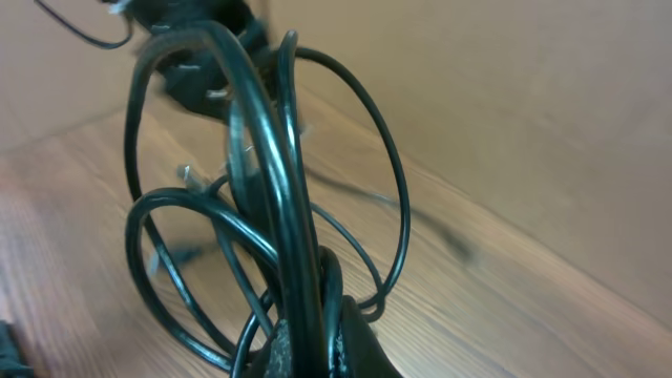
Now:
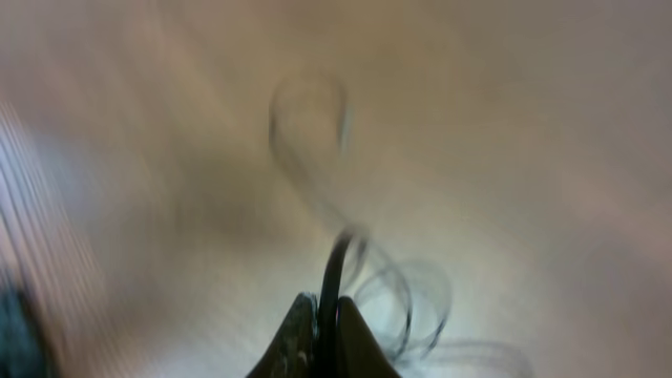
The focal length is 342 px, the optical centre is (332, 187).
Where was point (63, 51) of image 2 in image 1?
[71, 143]
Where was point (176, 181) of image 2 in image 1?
[164, 238]
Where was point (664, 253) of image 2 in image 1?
[550, 274]
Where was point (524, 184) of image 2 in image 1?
[444, 230]
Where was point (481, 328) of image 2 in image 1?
[421, 340]
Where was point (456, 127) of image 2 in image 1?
[389, 192]
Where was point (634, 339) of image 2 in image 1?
[538, 339]
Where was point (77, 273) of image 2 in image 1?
[67, 318]
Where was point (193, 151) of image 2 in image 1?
[180, 215]
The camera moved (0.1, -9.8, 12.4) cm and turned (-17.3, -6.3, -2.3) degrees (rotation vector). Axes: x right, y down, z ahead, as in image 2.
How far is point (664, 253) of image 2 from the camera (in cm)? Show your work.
In image 1: (550, 274)
Lens distortion: small
Corrected for the turn = (550, 274) rotated by (17.3, 6.3, 2.3) degrees = (596, 181)
Disparity in y = 181 − 253 = -72 px
Pixels from centre = 181 − 187 = -6 px
Depth = (focal length × move down − pixels from centre × move ahead) / disparity = (342 × (-9.8) − (-6) × 12.4) / (-72) = (-3351.6 − (-74.4)) / (-72) = -3277.2 / (-72) = 45.5 cm
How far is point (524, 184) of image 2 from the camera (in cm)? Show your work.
In image 1: (444, 230)
Lens distortion: small
Corrected for the turn = (444, 230) rotated by (17.3, 6.3, 2.3) degrees = (489, 131)
Disparity in y = 131 − 184 = -53 px
Pixels from centre = 131 − 187 = -56 px
Depth = (focal length × move down − pixels from centre × move ahead) / disparity = (342 × (-9.8) − (-56) × 12.4) / (-53) = (-3351.6 − (-694.4)) / (-53) = -2657.2 / (-53) = 50.1 cm
